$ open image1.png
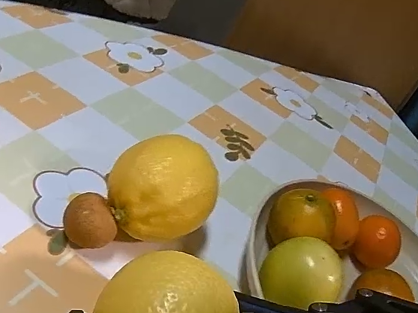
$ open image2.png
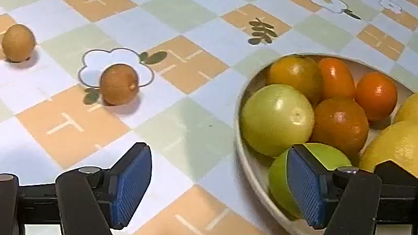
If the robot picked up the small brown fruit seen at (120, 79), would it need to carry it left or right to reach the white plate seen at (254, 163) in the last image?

right

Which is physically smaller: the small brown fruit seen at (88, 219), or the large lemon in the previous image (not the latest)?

small brown fruit

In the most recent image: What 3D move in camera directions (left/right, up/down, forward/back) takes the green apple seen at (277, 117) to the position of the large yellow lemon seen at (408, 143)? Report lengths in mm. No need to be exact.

82 right / 17 down / 16 back

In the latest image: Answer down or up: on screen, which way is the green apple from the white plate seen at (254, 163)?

up

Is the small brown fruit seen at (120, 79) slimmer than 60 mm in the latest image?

yes

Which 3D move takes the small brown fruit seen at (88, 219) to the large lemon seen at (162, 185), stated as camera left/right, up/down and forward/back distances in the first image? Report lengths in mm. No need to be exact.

36 right / 17 up / 0 forward

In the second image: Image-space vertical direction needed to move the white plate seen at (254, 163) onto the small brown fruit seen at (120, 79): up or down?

up

